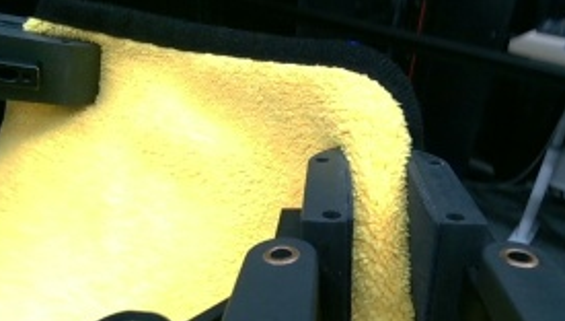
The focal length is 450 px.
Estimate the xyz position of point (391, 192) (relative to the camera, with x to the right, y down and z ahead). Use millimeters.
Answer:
(24, 7, 95)

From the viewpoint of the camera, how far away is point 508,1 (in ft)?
3.982

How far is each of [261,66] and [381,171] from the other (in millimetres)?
65

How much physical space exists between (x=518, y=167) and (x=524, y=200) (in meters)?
0.138

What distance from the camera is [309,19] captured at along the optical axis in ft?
3.809

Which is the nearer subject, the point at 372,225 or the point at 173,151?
the point at 372,225

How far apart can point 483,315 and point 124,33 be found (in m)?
0.161

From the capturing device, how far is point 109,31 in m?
0.179

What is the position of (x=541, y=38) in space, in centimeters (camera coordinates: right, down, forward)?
(64.1, -30.5, 104.2)

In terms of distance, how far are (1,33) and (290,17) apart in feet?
3.610

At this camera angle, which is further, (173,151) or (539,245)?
(539,245)

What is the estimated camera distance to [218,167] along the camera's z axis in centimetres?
15.3

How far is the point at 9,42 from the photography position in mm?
167

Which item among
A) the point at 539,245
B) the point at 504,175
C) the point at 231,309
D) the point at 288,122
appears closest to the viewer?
the point at 231,309

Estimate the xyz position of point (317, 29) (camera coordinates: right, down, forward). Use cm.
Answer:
(9.6, -35.0, 120.5)

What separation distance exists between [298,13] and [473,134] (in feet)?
2.223

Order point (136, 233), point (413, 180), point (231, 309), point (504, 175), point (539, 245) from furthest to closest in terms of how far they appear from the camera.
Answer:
point (504, 175) → point (539, 245) → point (136, 233) → point (413, 180) → point (231, 309)

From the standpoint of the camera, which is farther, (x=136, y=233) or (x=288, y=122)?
(x=136, y=233)

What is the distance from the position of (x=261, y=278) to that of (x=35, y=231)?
138 millimetres

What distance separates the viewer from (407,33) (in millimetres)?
998

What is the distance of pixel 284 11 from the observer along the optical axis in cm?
121.5

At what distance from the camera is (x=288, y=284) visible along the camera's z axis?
6.2 cm

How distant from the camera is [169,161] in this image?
6.59 inches
